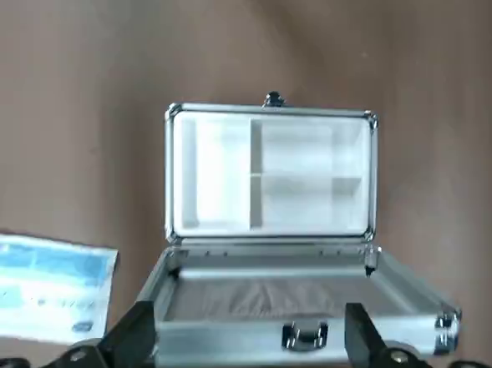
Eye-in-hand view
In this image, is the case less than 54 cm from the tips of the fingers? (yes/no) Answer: Yes
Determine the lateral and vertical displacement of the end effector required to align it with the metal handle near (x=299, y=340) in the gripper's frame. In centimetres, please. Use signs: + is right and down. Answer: +2.9, +5.6
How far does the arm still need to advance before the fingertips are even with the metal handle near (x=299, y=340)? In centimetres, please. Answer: 6.7
